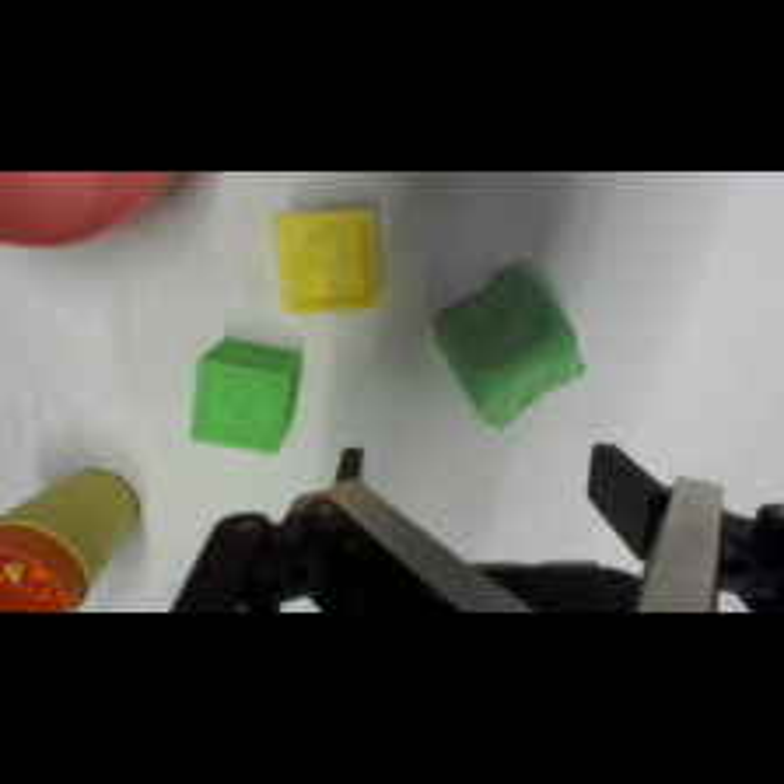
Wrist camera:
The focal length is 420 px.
grip width for the yellow cube at pixel (327, 264): 5.3 centimetres
the yellow cube at pixel (327, 264) / the bright green cube at pixel (246, 397) distance: 9.6 centimetres
the yellow cube at pixel (327, 264) z distance from camera: 24.1 centimetres
the round pink bowl z distance from camera: 24.8 centimetres
